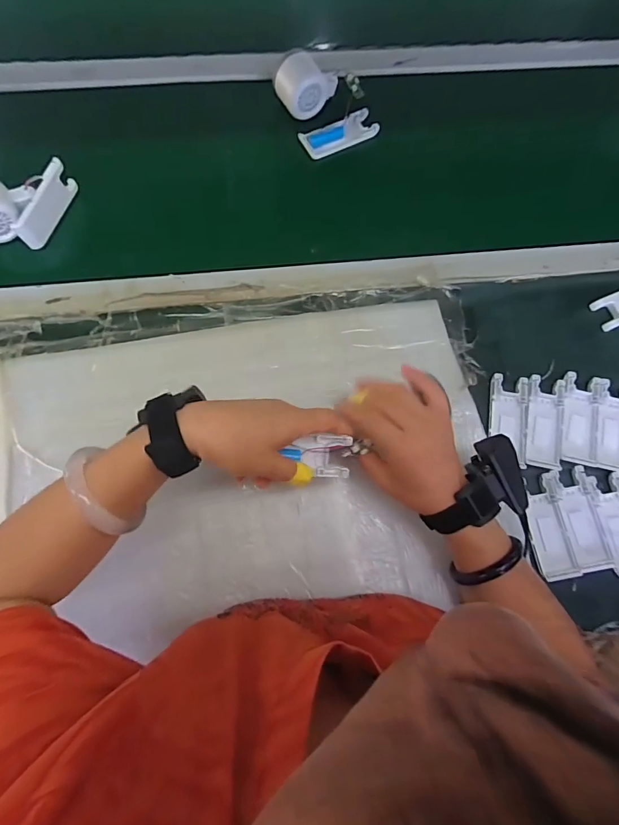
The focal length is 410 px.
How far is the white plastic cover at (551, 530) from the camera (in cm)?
43.3
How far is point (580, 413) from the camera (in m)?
0.460
